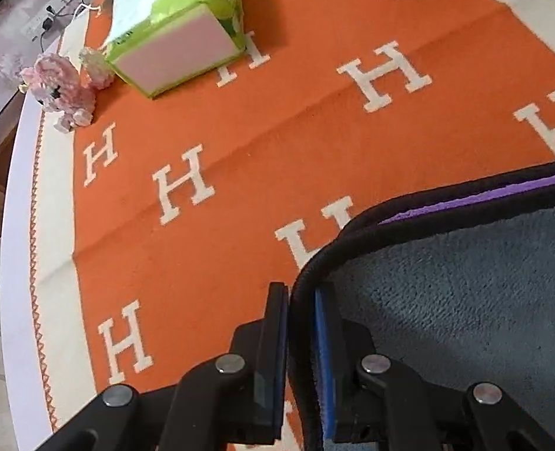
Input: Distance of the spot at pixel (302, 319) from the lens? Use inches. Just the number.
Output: 4.7
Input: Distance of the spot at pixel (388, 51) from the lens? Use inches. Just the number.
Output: 8.1
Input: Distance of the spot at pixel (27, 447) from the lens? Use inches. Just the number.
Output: 9.3
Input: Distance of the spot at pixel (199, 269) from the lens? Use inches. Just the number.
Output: 8.3
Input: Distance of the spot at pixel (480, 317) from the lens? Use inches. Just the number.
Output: 4.9
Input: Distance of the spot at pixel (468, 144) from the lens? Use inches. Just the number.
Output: 6.6
